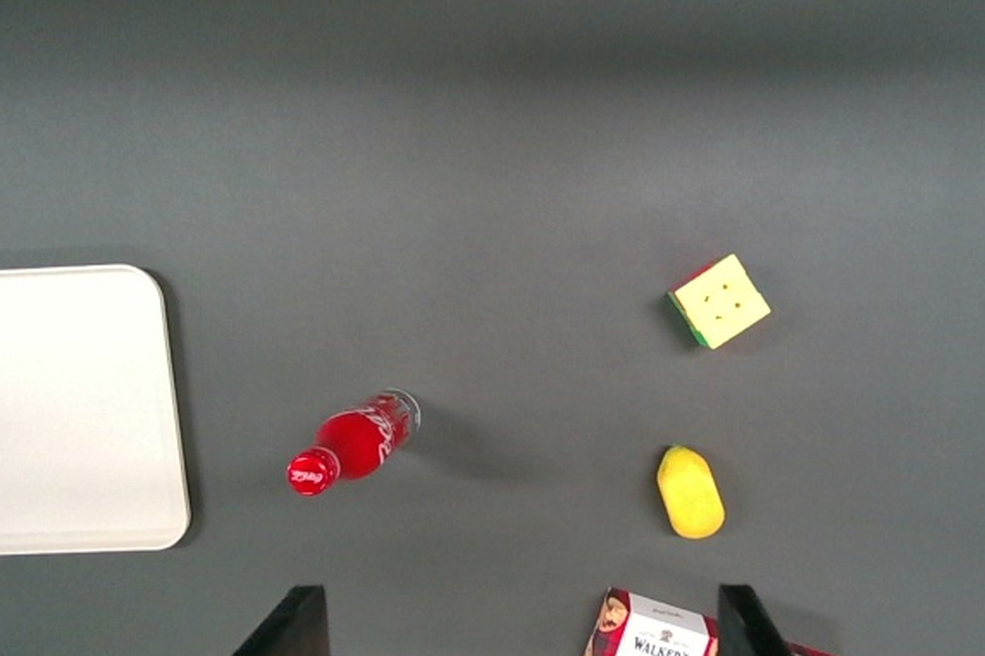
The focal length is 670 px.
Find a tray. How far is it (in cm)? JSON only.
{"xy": [80, 408], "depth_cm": 61.5}
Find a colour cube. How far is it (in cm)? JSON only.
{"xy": [720, 300], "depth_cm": 53.1}
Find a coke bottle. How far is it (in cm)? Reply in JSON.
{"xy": [353, 443], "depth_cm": 47.2}
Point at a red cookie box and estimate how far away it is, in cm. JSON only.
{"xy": [662, 653], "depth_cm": 58.7}
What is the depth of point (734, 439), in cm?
60.3
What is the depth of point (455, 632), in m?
0.64
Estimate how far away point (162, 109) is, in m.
0.58
